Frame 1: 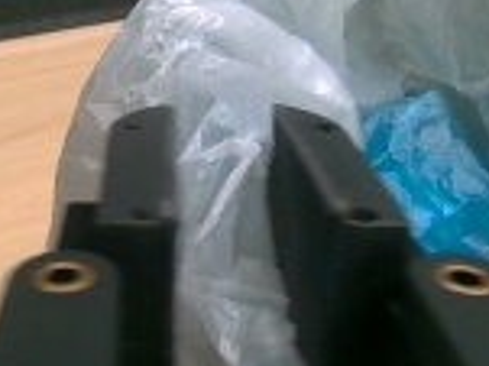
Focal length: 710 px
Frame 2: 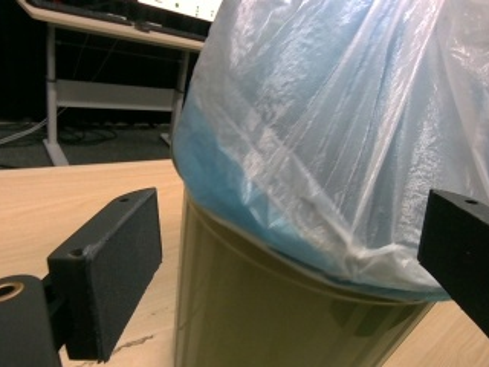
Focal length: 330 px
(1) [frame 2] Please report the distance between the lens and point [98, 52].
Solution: I'd say 1941 millimeters.
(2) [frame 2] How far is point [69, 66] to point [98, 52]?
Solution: Somewhere around 177 millimeters.
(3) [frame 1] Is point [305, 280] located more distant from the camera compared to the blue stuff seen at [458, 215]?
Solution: No.
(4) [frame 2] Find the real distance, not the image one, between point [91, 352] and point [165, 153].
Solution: Straight line: 2238 millimeters.
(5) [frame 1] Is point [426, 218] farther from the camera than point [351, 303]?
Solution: Yes.
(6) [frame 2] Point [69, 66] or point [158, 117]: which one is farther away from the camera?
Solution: I'd go with point [158, 117].
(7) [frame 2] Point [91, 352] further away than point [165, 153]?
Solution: No.
